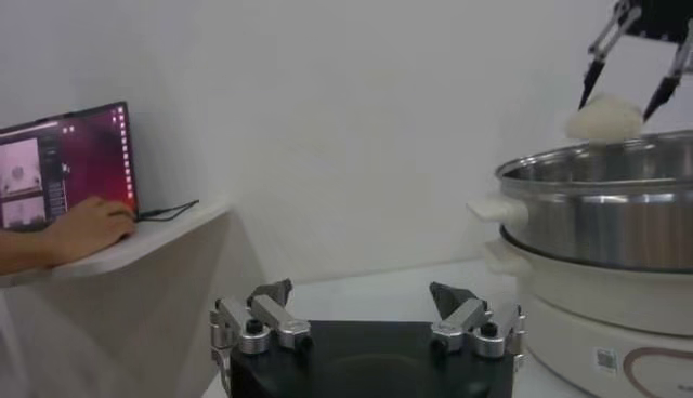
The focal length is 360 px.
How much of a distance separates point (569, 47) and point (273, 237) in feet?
2.216

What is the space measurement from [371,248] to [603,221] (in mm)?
501

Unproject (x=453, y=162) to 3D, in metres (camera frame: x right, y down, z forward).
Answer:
(0.205, -0.074, 0.696)

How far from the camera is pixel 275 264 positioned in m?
0.792

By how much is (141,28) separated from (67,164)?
12.99 inches

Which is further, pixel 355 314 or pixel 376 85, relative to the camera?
pixel 376 85

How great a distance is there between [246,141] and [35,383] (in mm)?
919

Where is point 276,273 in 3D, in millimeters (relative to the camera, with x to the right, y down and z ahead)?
(-159, 162, 795)

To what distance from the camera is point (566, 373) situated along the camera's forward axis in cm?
35.4

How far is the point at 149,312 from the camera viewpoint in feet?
2.828

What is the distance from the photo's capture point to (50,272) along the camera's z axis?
1.544 ft

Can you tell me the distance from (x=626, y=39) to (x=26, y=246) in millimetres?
980

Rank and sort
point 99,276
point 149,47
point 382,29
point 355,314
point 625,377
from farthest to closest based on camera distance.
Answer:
point 99,276 > point 149,47 > point 382,29 > point 355,314 > point 625,377

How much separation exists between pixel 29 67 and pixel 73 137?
0.194 m

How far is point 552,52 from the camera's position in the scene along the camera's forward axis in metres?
0.632

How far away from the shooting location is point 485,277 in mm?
643

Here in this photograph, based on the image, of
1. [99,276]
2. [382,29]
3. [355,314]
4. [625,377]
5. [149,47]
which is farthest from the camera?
[99,276]

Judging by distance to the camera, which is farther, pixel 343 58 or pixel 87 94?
pixel 87 94

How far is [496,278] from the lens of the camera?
0.630 m

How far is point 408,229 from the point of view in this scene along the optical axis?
73.6 centimetres

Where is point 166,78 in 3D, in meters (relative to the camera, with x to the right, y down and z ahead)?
(-0.379, -0.254, 0.737)

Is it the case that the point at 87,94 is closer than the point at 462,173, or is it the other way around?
the point at 462,173

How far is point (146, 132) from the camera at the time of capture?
76.8 cm
